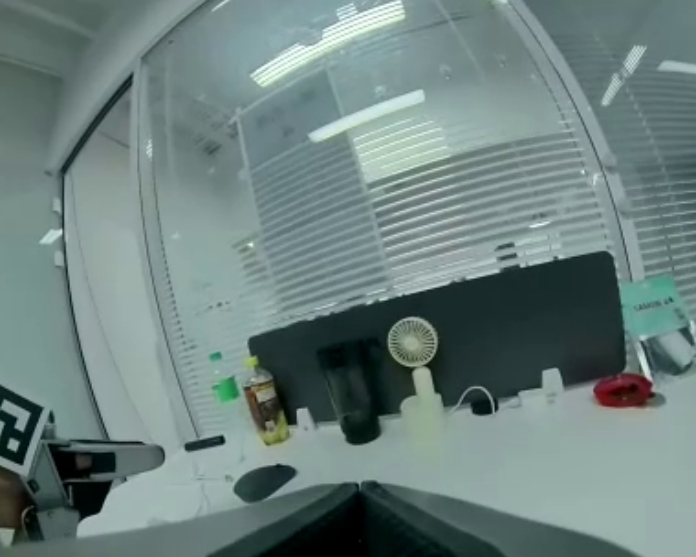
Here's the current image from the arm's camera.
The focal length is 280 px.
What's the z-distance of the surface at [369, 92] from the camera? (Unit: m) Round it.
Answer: 0.67 m.
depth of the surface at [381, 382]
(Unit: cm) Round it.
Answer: 53 cm.
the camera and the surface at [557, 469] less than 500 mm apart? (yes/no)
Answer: Yes.
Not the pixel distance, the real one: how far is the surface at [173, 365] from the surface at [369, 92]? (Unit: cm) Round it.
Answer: 98 cm.
